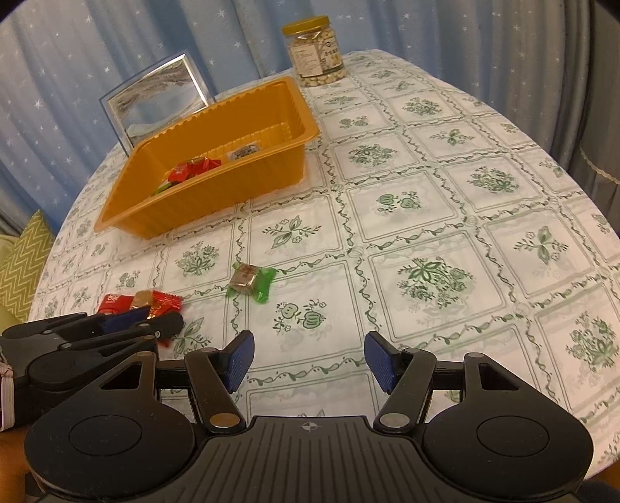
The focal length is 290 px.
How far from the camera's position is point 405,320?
178mm

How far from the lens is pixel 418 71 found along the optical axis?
0.41 meters

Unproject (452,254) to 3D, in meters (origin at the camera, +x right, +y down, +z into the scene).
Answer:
(0.106, -0.010, 0.197)

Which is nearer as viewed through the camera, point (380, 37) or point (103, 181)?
point (103, 181)

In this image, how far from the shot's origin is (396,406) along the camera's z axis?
0.203 ft

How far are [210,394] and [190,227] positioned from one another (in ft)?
0.90

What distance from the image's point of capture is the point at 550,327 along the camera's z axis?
0.14 m

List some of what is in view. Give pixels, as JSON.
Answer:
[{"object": "green zigzag cushion", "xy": [19, 263]}]

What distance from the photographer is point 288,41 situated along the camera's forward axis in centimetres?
41.9

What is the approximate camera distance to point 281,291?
0.723 ft

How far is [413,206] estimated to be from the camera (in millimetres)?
235

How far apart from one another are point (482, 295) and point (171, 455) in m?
0.19

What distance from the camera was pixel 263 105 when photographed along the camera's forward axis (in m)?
0.37

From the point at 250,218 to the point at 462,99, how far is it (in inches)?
13.59

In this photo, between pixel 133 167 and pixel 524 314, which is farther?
pixel 133 167

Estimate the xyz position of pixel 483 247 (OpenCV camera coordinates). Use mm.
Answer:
(132, -16, 192)

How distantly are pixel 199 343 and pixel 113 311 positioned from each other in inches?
4.09

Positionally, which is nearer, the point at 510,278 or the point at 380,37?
the point at 510,278
